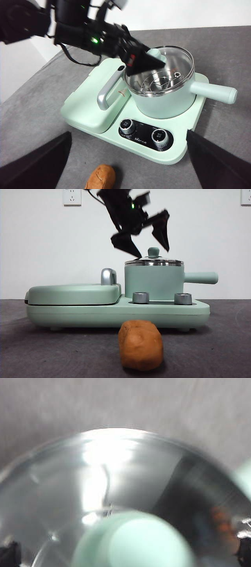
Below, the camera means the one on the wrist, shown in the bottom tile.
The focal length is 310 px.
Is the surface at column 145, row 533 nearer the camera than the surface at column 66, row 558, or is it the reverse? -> surface at column 145, row 533
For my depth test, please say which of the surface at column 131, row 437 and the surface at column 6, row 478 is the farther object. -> surface at column 131, row 437
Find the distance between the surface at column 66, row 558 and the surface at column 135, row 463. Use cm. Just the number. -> 6.8
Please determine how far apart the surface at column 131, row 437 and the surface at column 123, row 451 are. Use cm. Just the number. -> 1.0
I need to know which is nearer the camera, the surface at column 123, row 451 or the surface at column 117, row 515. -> surface at column 117, row 515
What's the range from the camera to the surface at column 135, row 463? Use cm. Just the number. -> 19.3
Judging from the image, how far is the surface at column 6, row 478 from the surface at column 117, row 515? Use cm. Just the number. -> 6.7
